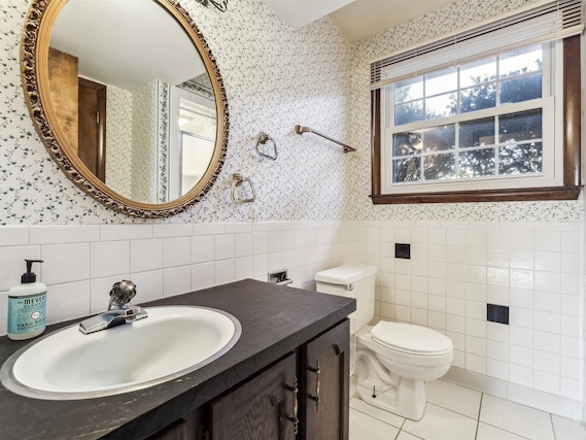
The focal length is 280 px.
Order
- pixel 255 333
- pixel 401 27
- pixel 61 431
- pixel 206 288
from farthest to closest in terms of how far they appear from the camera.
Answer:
pixel 401 27 > pixel 206 288 > pixel 255 333 > pixel 61 431

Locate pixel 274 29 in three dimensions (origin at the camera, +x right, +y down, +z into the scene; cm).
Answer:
(-10, -107, 156)

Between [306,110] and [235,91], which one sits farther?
[306,110]

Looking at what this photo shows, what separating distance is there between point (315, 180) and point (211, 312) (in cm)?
124

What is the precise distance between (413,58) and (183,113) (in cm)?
175

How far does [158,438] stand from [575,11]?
254 centimetres

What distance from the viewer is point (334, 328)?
0.91 metres

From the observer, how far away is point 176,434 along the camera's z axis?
0.48 metres

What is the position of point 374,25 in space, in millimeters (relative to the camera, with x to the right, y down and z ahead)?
(621, -1483, 2097)

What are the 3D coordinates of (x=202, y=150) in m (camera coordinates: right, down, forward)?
(-0.38, -0.29, 1.18)

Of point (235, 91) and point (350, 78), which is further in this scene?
point (350, 78)

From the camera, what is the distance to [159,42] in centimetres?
105

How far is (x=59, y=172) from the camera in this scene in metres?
0.81

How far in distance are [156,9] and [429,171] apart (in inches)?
72.5

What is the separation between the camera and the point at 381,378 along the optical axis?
5.46 feet

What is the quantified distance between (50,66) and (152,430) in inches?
38.0

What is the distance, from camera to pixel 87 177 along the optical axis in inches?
33.5

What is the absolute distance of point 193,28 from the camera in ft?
3.71

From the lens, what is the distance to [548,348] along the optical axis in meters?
1.57

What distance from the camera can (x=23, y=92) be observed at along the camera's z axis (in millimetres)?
747

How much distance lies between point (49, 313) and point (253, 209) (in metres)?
0.87

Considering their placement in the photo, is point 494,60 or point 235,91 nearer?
point 235,91

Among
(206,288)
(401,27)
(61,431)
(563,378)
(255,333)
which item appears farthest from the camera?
(401,27)
